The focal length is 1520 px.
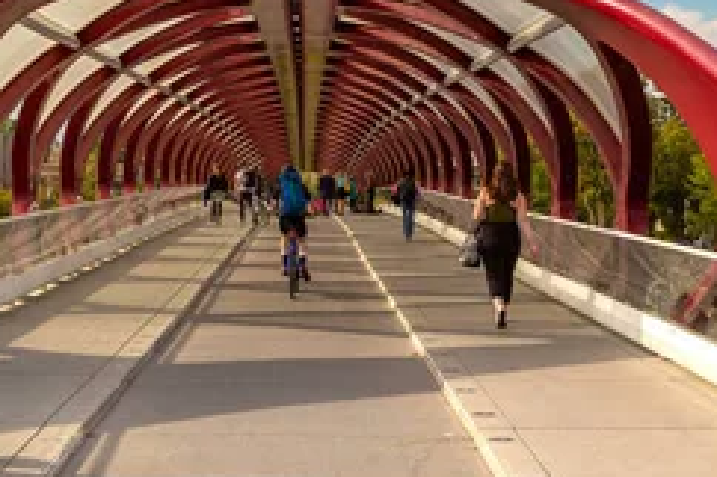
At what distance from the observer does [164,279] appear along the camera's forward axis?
2009cm

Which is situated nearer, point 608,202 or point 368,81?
point 368,81

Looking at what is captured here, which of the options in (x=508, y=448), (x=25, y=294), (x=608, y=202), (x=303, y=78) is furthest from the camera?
(x=608, y=202)

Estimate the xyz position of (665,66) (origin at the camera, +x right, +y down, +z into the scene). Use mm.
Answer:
(2671, -1508, 13444)

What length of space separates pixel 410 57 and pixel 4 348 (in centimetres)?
2064

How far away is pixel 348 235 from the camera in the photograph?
35096 millimetres

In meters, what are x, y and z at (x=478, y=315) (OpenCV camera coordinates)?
(1.19, 0.76, 15.34)

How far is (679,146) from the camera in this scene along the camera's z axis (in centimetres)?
6598

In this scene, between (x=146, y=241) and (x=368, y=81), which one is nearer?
(x=146, y=241)

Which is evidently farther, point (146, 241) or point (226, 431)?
point (146, 241)

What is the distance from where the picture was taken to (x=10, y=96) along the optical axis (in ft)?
73.4

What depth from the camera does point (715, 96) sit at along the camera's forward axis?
1223 centimetres

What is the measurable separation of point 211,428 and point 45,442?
1.15m

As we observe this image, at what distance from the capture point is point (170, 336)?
13.7 m

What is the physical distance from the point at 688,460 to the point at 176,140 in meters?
50.5

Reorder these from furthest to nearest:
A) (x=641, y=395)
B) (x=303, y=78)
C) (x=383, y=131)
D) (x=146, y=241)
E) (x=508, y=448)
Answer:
1. (x=383, y=131)
2. (x=303, y=78)
3. (x=146, y=241)
4. (x=641, y=395)
5. (x=508, y=448)

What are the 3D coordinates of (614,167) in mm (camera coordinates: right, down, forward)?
(3348, -943, 20211)

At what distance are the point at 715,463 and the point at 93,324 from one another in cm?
761

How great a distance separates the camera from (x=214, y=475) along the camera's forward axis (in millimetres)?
7363

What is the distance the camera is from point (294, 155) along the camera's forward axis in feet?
252

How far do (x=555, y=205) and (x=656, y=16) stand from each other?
14.1m

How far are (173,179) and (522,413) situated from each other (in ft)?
172

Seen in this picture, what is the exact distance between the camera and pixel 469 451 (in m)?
8.16
